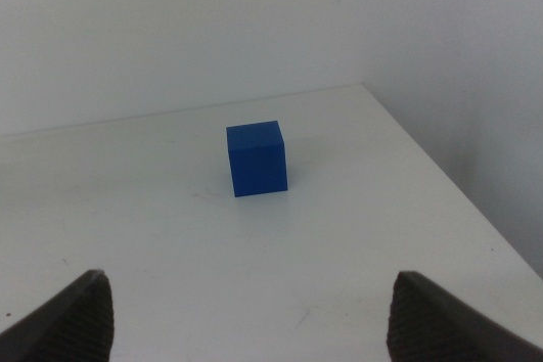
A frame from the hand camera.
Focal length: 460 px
Quick one: fingertip distance to the blue cube located at (x=257, y=159)? Answer in m. Reply in plain English.
Around 0.30 m, I'd say.
